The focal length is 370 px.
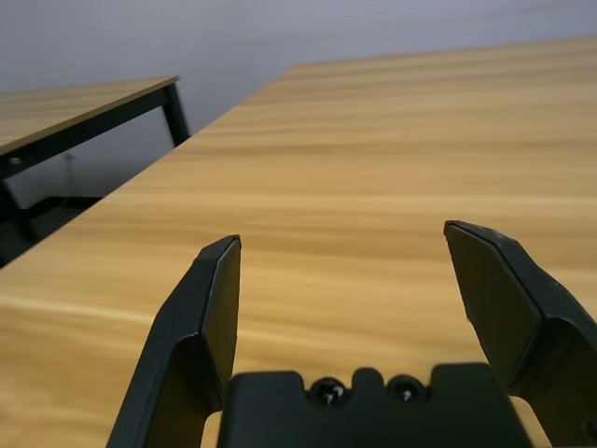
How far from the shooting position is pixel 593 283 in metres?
0.19

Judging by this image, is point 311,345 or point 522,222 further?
point 522,222

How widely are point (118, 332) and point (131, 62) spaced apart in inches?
47.77

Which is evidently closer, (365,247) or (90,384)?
(90,384)

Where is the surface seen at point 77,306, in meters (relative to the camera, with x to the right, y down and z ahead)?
(-0.140, 0.052, 0.232)

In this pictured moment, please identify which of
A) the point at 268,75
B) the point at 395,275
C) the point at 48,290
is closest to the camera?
the point at 395,275

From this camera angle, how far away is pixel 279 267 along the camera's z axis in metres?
0.23

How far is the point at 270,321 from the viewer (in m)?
0.20

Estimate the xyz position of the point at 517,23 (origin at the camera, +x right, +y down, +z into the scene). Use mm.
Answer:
(437, -401, 727)

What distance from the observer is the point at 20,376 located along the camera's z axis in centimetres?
19.0

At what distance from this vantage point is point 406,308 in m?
0.19

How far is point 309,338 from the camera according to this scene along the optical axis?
184 mm

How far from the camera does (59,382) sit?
18.3 cm

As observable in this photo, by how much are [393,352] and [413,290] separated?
4.3 centimetres

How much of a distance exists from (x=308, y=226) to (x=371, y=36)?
2.480 feet

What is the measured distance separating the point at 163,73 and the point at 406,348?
1222 mm

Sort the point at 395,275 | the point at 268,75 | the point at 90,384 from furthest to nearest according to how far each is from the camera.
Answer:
the point at 268,75, the point at 395,275, the point at 90,384

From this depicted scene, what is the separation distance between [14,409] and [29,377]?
1.7cm

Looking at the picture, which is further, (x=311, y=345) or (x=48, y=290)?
(x=48, y=290)

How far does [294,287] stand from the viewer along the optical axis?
21.8 centimetres

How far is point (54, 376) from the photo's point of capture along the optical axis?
0.19 meters

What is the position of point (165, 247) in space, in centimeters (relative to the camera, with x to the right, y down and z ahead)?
(-9.9, 1.7, 27.5)

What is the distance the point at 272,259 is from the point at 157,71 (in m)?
1.14
